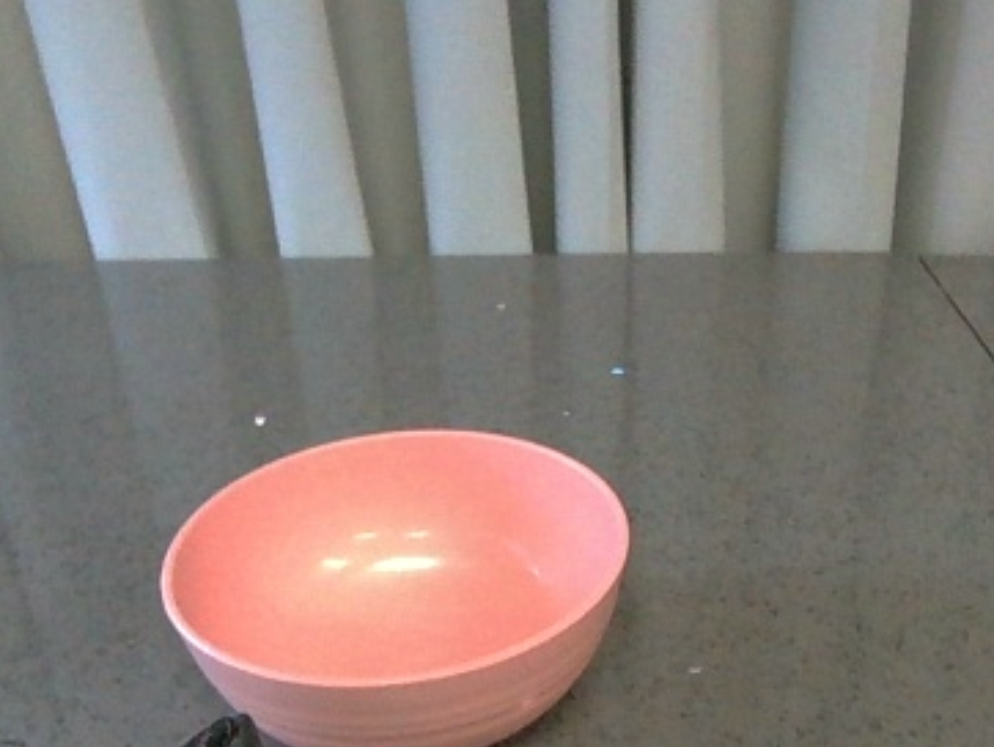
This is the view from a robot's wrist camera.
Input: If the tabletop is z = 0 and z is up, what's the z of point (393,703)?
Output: 0.048 m.
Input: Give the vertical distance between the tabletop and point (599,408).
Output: 0.000 m.
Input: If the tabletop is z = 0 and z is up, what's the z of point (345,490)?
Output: 0.041 m.
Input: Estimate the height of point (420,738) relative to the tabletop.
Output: 0.030 m.
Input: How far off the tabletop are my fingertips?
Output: 0.167 m.
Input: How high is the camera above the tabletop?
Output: 0.237 m.
